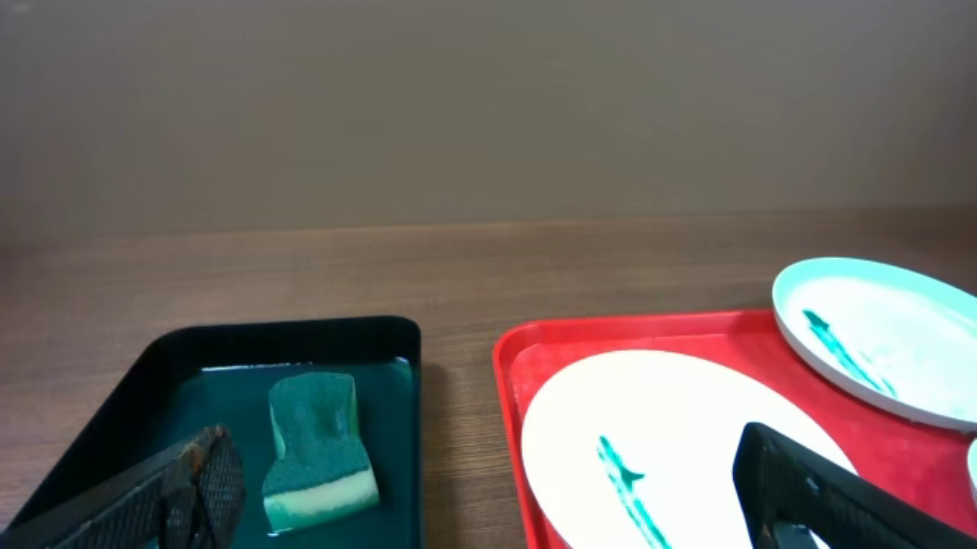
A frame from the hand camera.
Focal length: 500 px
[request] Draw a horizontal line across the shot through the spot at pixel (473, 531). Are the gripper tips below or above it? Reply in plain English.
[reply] The gripper tips appear above the spot at pixel (473, 531) in the shot.
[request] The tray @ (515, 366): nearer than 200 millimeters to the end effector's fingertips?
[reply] No
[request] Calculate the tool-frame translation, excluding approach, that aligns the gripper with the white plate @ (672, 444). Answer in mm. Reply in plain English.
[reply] Go 114 millimeters right and 159 millimeters down.
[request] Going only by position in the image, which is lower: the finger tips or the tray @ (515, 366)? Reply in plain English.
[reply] In the image, the finger tips appear lower than the tray @ (515, 366).
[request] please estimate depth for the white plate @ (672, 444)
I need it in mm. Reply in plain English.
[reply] I'd estimate 309 millimeters.
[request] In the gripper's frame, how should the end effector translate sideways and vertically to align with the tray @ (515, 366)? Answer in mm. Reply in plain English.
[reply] It's 19 millimeters right and 156 millimeters down.
